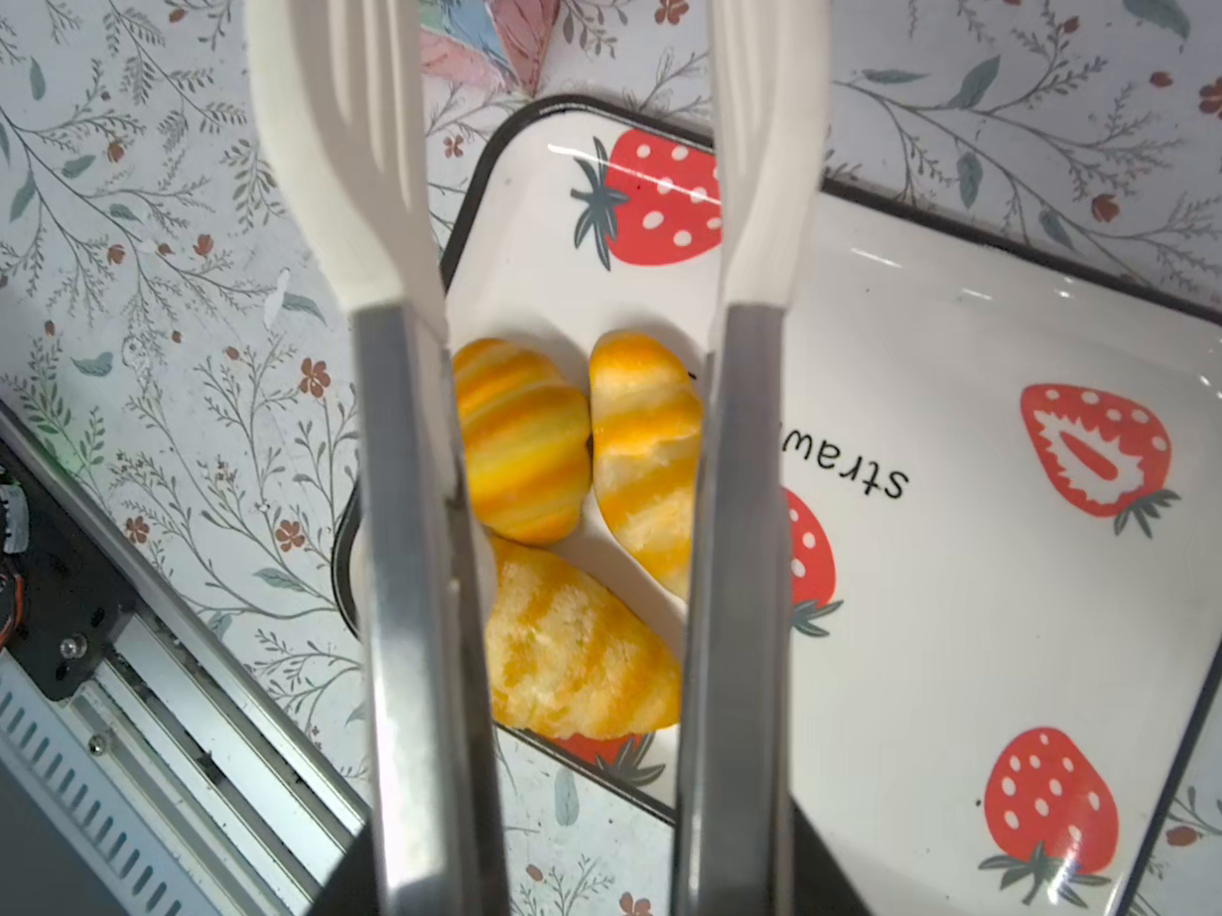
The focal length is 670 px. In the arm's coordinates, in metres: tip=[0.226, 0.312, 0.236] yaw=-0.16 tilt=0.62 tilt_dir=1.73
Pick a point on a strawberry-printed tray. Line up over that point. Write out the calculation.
Strawberry-printed tray: pixel (1034, 610)
Where the gripper would land: (681, 588)
Gap right in the image ≈ 0.142 m
Gap up in the image ≈ -0.009 m
Image right, in the arm's axes = (cos(yaw), sin(yaw)) = (cos(-0.16), sin(-0.16)) = (0.987, -0.159)
Image up, in the arm's axes = (-sin(yaw), cos(yaw)) = (0.159, 0.987)
Move = gap right × image right + gap up × image up = 0.142 × (0.987, -0.159) + (-0.009) × (0.159, 0.987) = (0.139, -0.031) m
New position = tip + move = (0.226, 0.312) + (0.139, -0.031) = (0.365, 0.281) m
Distance to move = √(0.139² + (-0.031)²) = 0.142 m
Already lined up (within 0.02 m)? 0.142 ≥ 0.02, so no
